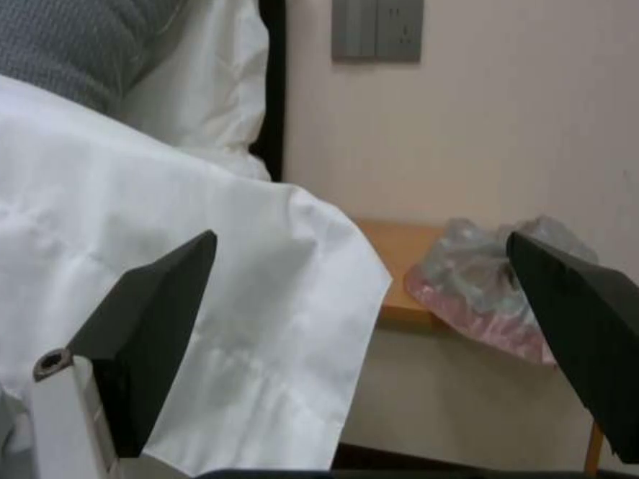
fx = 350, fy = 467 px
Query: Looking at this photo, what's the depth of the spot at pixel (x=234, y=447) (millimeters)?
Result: 164 mm
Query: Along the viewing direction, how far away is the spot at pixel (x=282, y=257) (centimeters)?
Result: 17.8 cm
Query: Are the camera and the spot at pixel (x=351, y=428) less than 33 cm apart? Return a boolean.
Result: false
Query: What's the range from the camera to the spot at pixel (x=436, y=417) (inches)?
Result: 16.8 in
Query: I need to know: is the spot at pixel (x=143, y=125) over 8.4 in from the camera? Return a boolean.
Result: true
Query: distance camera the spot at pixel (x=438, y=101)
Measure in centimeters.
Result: 67.1 cm
